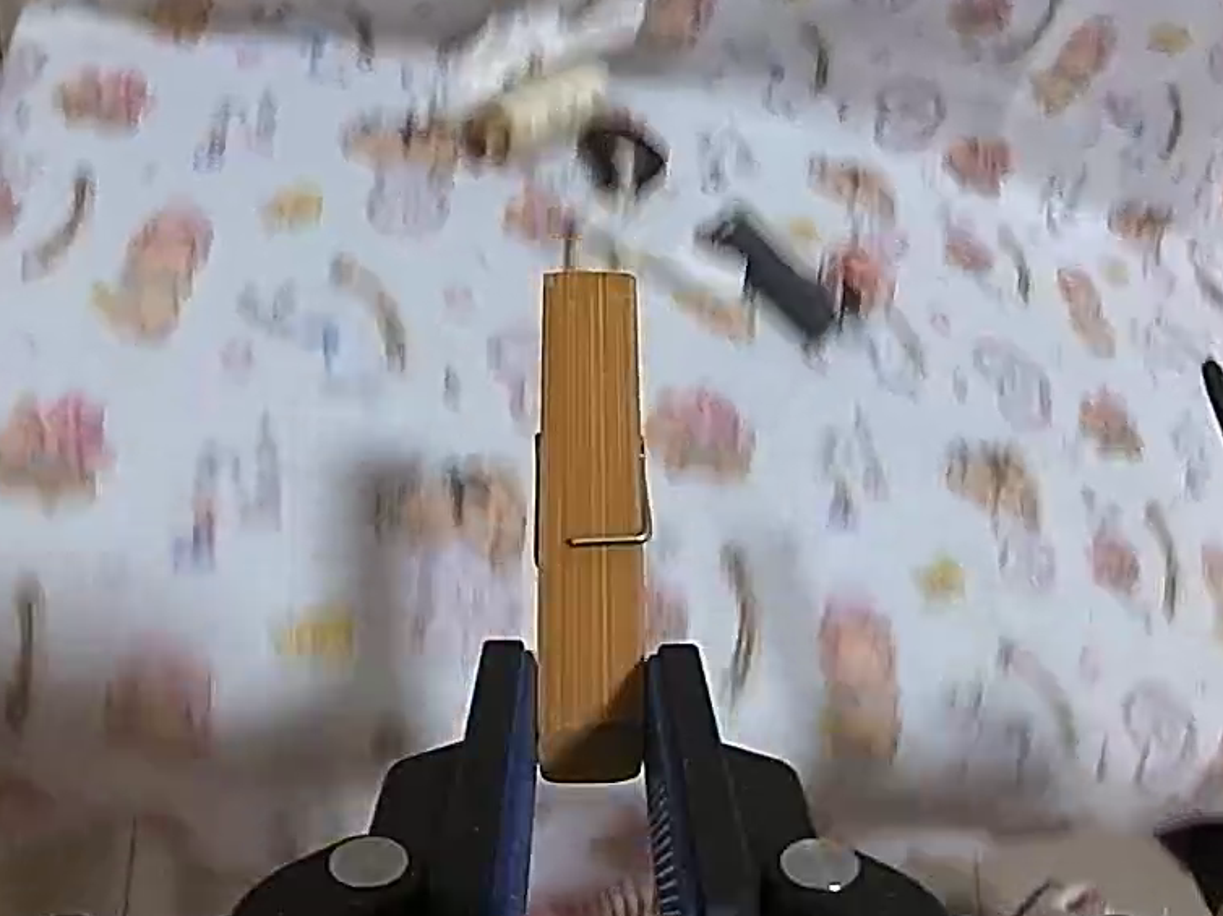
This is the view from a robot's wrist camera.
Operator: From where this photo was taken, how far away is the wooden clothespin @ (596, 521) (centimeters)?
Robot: 12.8
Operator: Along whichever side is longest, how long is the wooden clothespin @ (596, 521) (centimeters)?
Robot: 7.0
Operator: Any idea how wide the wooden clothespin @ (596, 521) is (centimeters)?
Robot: 1.4
